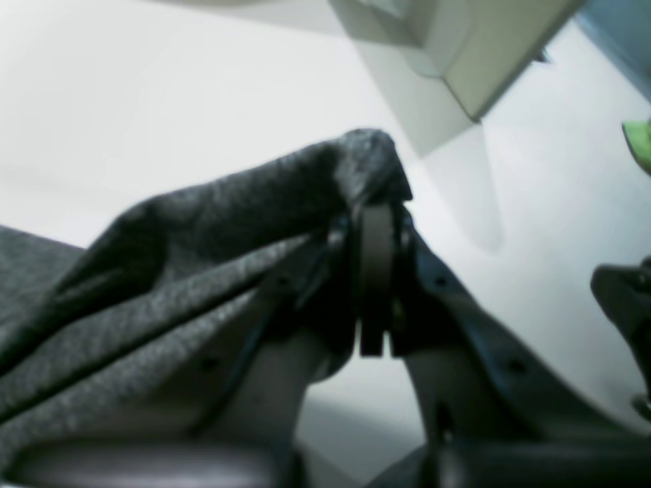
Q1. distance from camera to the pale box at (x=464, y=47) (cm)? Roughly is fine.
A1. Roughly 53 centimeters.

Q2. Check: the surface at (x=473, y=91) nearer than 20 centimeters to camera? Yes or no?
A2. no

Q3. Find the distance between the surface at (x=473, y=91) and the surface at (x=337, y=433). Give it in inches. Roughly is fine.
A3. Best guess: 19 inches.

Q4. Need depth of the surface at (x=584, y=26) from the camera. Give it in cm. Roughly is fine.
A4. Looks like 93 centimeters.

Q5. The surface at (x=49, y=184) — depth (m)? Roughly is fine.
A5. The surface at (x=49, y=184) sits about 0.30 meters away.

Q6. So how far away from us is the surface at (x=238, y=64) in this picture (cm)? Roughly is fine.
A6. It's about 43 centimeters away.

